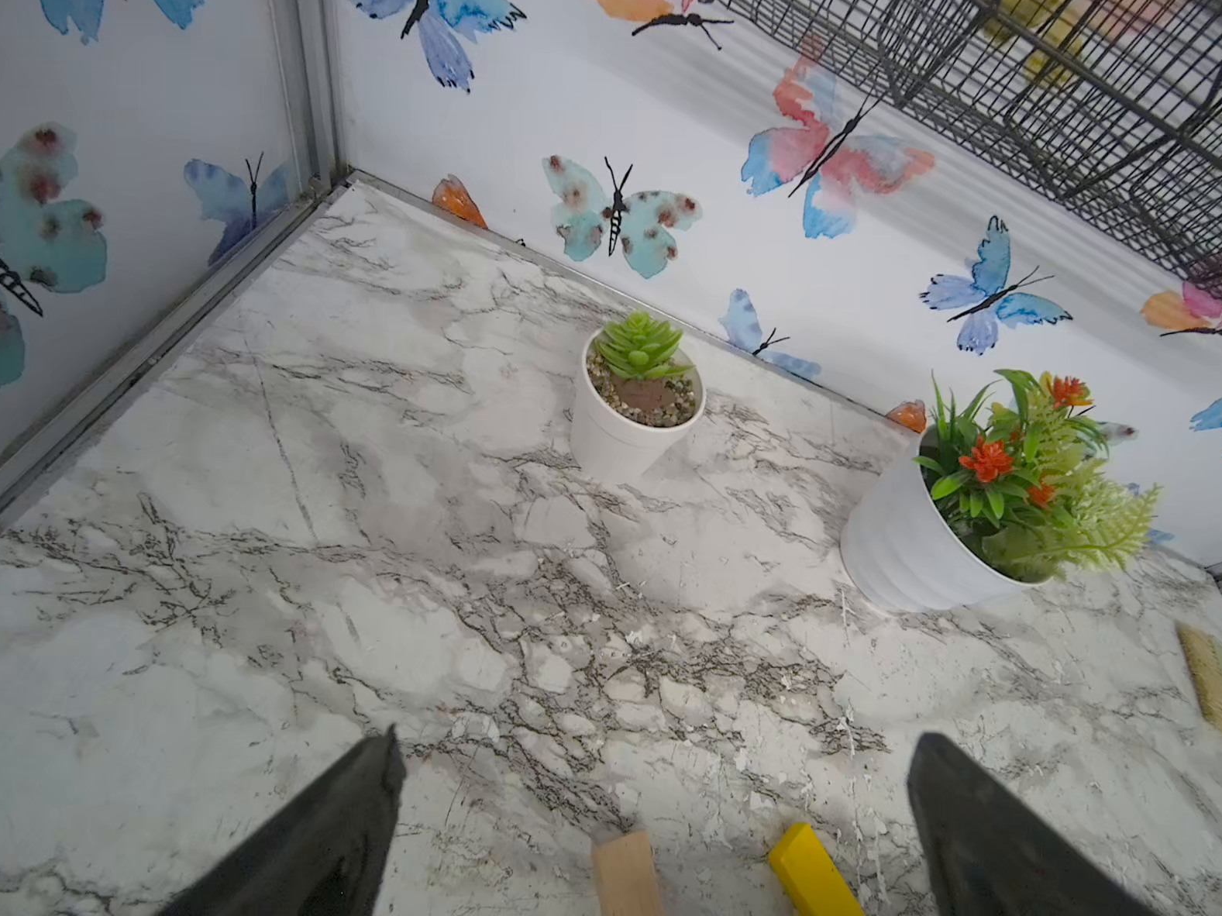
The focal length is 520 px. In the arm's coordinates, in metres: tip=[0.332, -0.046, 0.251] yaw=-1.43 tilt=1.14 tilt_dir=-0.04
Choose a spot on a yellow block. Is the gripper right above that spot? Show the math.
Yellow block: at (800, 859)
Where the gripper would land: (473, 829)
Gap right in the picture ≈ 0.190 m
Gap up in the picture ≈ -0.012 m
Picture right, in the arm's axes = (cos(yaw), sin(yaw)) = (cos(-1.43), sin(-1.43)) = (0.140, -0.990)
Picture up, in the arm's axes = (-sin(yaw), cos(yaw)) = (0.990, 0.140)
Move = gap right × picture right + gap up × picture up = 0.190 × (0.140, -0.990) + (-0.012) × (0.990, 0.140) = (0.015, -0.190) m
Goal = tip + move = (0.332, -0.046) + (0.015, -0.190) = (0.347, -0.236) m
Distance to move = √(0.015² + (-0.190)²) = 0.191 m
Lined up (within 0.02 m)? 0.191 ≥ 0.02, so no
